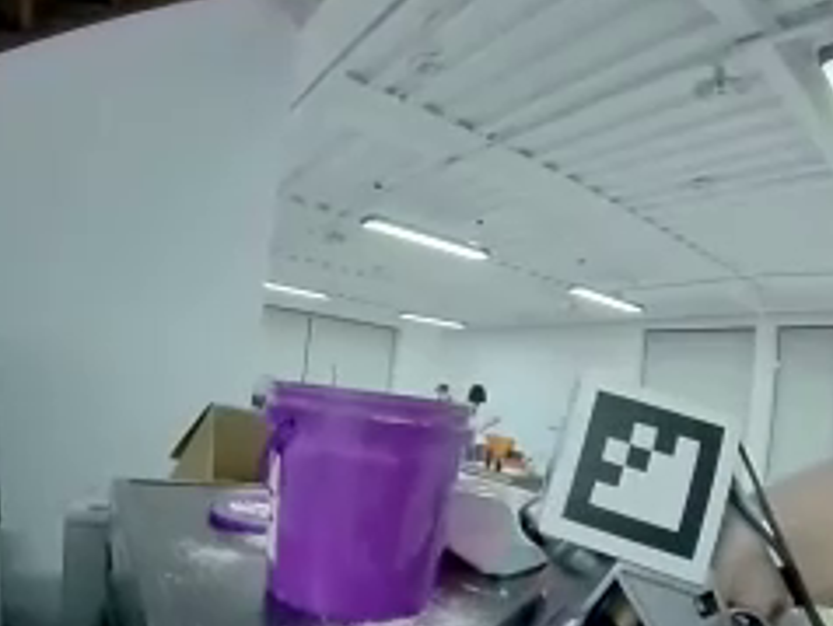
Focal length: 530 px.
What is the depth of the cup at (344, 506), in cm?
39.1
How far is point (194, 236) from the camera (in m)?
1.745
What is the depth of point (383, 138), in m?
3.372
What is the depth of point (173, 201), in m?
1.674
